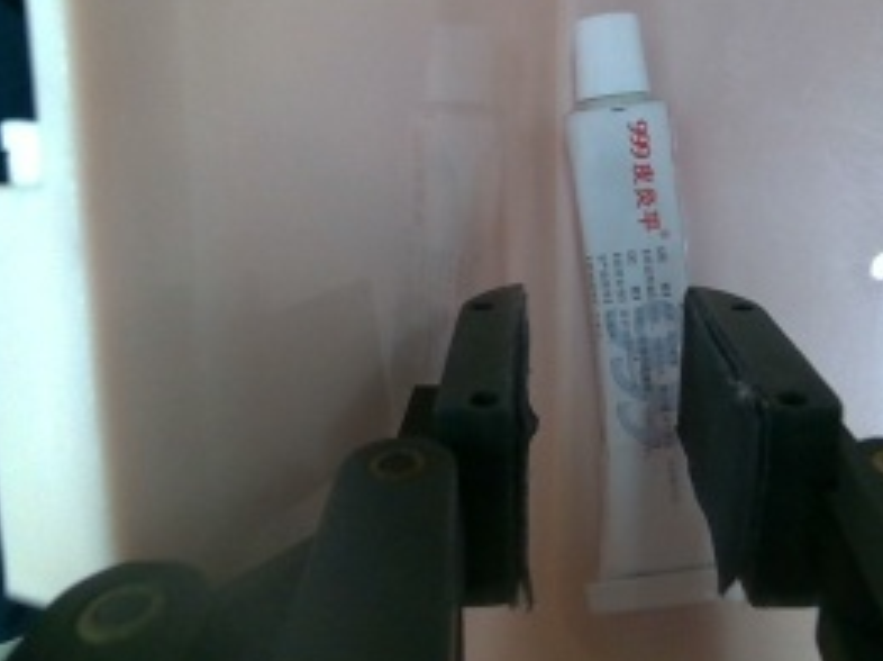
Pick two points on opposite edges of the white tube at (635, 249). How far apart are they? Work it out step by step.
Real size ≈ 12.6 cm
Edges: (624, 14), (654, 606)
Size in the image = √((654 - 624)² + (606 - 14)²) = 593 px
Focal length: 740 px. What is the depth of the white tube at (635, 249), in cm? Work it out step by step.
Distance = focal length × real size / size in the image = 740 × 12.6 / 593 = 15.7 cm
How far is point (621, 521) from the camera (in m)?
0.160
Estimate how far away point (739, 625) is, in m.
0.171
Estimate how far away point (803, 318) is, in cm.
15.9
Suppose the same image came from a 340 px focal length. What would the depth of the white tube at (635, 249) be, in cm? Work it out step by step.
Distance = focal length × real size / size in the image = 340 × 12.6 / 593 = 7.2 cm
